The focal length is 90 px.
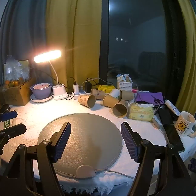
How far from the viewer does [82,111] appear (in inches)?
18.33

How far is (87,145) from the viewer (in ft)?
0.90

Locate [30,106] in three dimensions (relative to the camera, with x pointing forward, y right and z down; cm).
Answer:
(46.1, -41.7, 5.2)

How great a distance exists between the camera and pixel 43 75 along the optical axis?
1.949 ft

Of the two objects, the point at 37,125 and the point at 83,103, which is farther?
the point at 83,103

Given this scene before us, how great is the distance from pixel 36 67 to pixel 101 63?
50.2 cm

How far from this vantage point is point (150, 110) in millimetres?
377

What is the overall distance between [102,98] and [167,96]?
3.116 feet

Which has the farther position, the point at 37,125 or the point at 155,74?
the point at 155,74

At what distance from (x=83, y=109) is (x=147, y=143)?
0.43 metres

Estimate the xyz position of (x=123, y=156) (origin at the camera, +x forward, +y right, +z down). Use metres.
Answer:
(0.240, 0.081, 0.180)

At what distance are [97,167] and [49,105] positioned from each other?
0.44m

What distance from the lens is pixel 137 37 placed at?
671 millimetres

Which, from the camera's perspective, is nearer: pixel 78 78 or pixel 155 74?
pixel 78 78

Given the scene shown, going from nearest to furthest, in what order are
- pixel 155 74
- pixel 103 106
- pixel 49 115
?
pixel 49 115 < pixel 103 106 < pixel 155 74

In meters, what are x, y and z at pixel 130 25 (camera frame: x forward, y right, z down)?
(0.615, 0.303, -0.664)

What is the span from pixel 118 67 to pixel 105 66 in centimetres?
16.6

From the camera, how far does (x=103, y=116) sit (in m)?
0.43

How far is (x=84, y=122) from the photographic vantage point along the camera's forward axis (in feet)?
1.26

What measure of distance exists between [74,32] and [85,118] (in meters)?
0.51

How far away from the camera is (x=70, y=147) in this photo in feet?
0.85

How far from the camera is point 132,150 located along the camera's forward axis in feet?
0.25

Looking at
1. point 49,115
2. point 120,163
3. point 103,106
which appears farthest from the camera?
point 103,106
